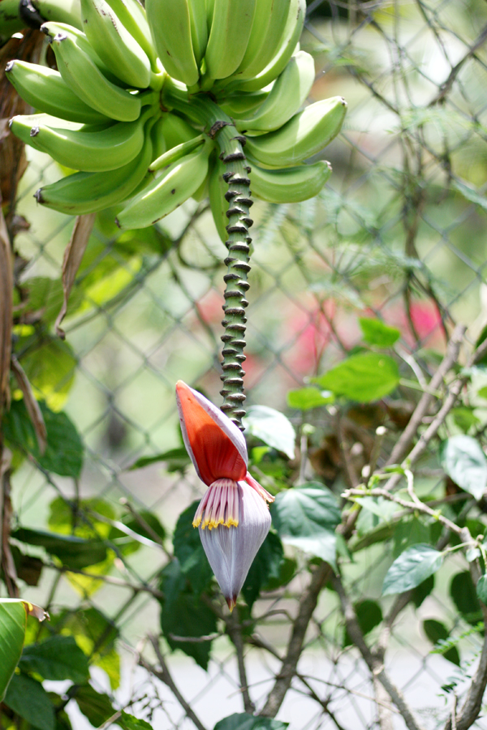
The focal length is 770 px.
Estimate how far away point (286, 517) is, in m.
0.957
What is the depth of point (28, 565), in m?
1.168
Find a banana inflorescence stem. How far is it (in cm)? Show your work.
Position in the image: (233, 241)
Edge pixels: (206, 95), (243, 428)
Apparent span = √((243 - 206)² + (428 - 95)²) = 335 px
Real span ≈ 28.9 cm
Depth = focal length × real span / apparent span = 770 × 28.9 / 335 = 66.4 cm
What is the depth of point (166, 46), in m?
0.736
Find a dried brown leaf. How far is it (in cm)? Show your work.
Position in the image: (74, 260)
Edge pixels: (58, 333), (85, 215)
Apparent span = √((85 - 58)² + (333 - 215)²) = 121 px
Real span ≈ 14.2 cm
Depth = focal length × real span / apparent span = 770 × 14.2 / 121 = 90.4 cm
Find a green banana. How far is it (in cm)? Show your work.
Position in the image: (83, 142)
Edge pixels: (13, 132), (140, 148)
Apparent span = √((140 - 13)² + (148 - 132)²) = 128 px
Real span ≈ 12.7 cm
Depth = focal length × real span / apparent span = 770 × 12.7 / 128 = 76.4 cm
